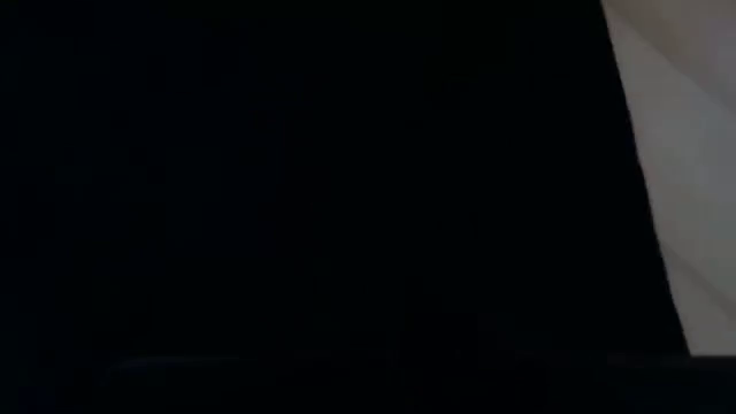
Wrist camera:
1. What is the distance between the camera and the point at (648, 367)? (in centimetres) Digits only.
3.4
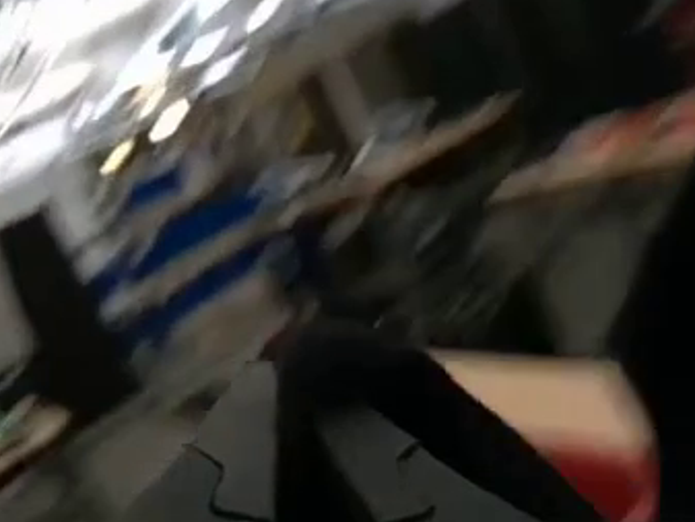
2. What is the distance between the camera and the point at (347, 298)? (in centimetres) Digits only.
385.1
